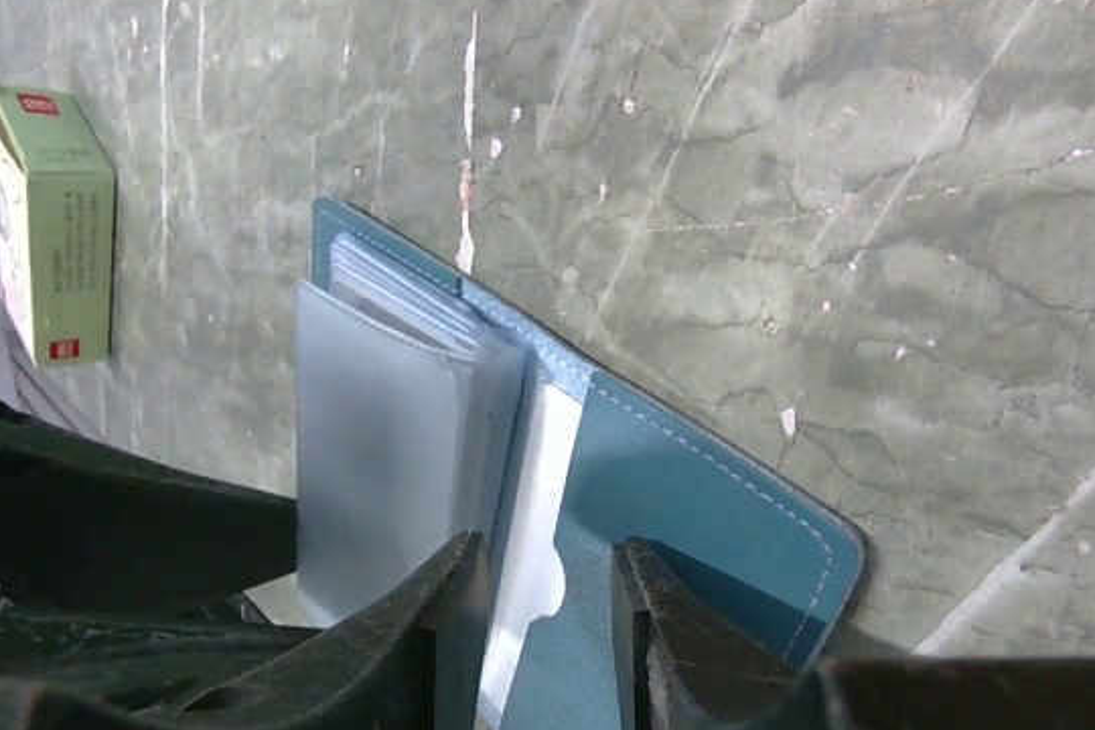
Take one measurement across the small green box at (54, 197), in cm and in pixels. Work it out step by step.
Real size ≈ 12.2 cm
Endpoints: (44, 91), (71, 363)
Apparent size = √((71 − 44)² + (363 − 91)²) = 273 px
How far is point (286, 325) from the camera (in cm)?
24.4
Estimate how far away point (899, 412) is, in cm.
11.1
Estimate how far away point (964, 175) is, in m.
0.098
